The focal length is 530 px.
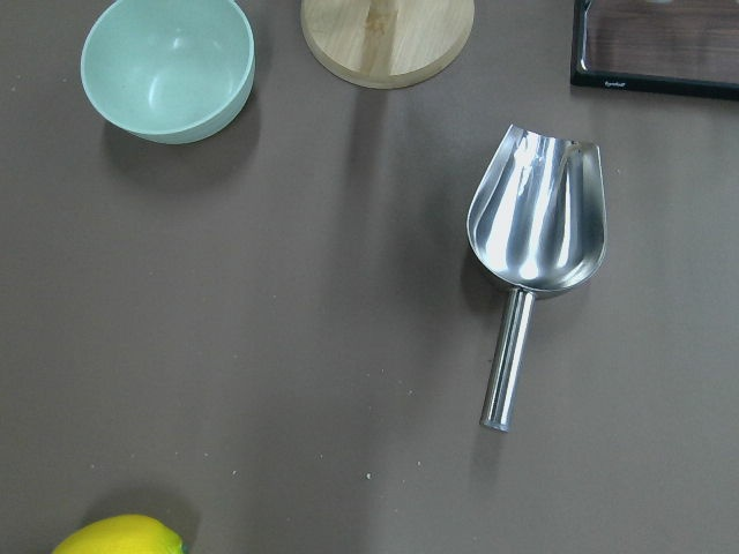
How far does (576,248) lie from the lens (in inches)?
14.85

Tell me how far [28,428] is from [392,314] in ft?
0.94

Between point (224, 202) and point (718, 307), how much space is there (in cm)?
38.7

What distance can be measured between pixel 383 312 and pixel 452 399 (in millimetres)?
82

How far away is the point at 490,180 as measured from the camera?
1.295ft

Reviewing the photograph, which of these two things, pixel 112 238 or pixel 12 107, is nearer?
pixel 112 238

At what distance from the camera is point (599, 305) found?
399 millimetres

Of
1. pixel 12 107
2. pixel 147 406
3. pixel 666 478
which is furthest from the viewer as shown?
pixel 12 107

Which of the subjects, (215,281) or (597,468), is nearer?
(597,468)

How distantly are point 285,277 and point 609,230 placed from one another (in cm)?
25.3

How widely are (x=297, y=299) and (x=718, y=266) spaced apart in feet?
1.05

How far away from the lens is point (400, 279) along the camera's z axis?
41.2 cm

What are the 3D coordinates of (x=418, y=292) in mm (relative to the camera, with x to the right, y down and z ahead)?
(36, 13, 409)

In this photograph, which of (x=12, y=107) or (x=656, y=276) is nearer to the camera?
(x=656, y=276)

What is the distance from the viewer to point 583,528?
0.36 metres

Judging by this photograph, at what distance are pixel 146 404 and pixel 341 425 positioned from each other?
0.15 meters

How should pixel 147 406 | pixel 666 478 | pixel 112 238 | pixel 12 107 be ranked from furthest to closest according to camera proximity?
pixel 12 107 → pixel 112 238 → pixel 147 406 → pixel 666 478

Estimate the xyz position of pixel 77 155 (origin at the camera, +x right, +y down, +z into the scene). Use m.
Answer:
(-0.249, -0.102, 0.453)

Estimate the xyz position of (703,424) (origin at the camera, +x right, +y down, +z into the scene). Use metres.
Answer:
(0.234, 0.105, 0.375)

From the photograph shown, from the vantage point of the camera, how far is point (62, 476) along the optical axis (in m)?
0.39

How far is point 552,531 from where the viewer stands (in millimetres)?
364

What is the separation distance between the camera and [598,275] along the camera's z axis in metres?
0.40

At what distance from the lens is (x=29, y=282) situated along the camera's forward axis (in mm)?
428
